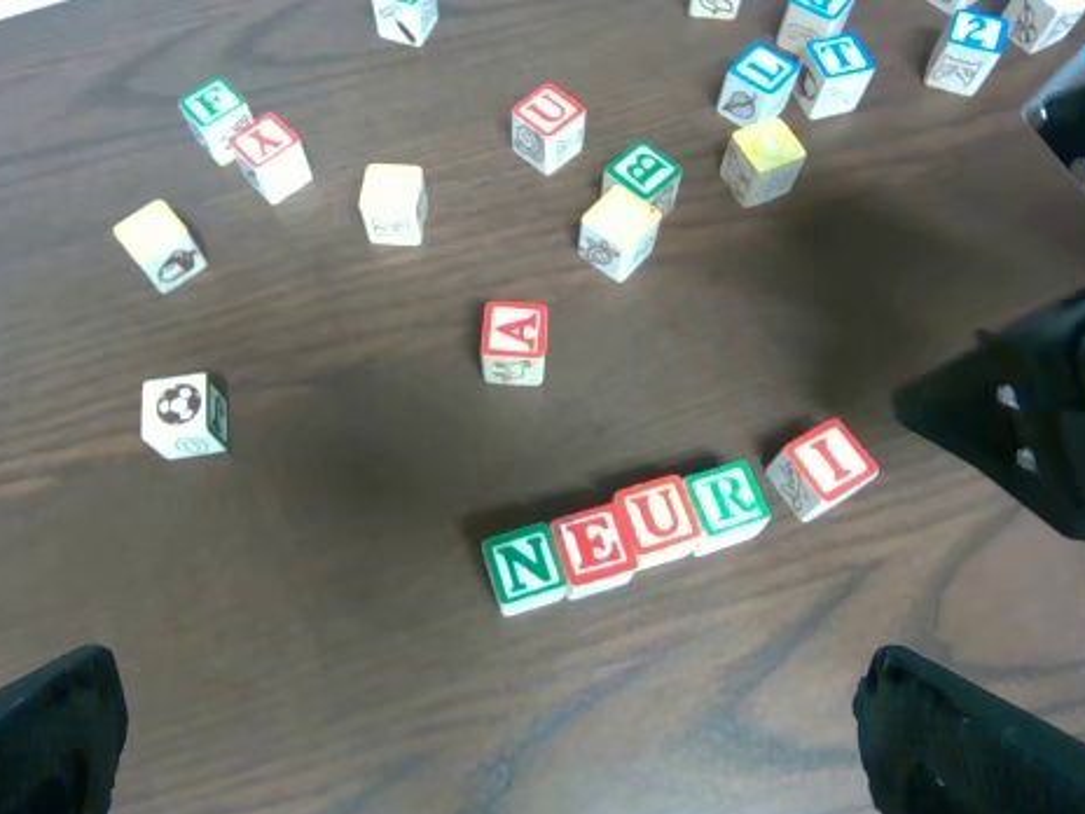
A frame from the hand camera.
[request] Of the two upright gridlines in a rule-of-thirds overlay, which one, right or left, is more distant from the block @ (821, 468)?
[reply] left
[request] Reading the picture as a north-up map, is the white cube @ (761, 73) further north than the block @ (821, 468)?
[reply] yes
